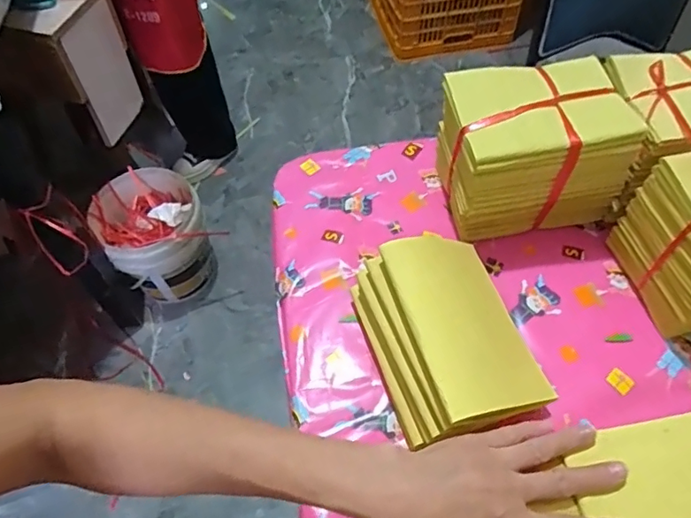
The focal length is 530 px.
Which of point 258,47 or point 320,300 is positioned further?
point 258,47

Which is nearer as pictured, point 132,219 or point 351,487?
point 351,487

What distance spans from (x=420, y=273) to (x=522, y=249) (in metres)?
0.16

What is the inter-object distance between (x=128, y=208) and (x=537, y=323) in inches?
42.08

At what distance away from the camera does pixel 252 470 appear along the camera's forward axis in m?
0.32

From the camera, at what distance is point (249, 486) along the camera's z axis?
0.33 m

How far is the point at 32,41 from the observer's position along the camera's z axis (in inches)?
39.39

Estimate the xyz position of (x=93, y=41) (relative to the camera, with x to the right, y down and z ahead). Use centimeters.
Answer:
(-53.3, -45.9, 111.5)

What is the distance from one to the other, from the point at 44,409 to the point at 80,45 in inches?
40.96

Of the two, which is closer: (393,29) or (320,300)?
(320,300)

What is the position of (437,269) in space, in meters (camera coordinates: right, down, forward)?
(0.083, 0.009, 0.471)

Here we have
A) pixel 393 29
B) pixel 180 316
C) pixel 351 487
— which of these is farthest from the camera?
pixel 393 29

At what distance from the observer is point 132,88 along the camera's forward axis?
50.37 inches

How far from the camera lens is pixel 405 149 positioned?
2.059 ft

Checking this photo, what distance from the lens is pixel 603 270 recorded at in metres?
0.55

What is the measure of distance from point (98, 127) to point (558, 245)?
103.8cm

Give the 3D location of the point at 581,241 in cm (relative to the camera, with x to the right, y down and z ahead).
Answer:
(25.5, -1.9, 56.4)

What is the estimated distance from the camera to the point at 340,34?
6.411 feet

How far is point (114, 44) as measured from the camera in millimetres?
1142

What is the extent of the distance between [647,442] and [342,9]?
6.409 feet

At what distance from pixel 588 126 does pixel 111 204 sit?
1.13 metres

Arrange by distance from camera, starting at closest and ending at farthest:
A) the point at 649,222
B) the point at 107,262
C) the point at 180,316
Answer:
the point at 649,222, the point at 107,262, the point at 180,316

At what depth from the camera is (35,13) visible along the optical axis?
1.00 m
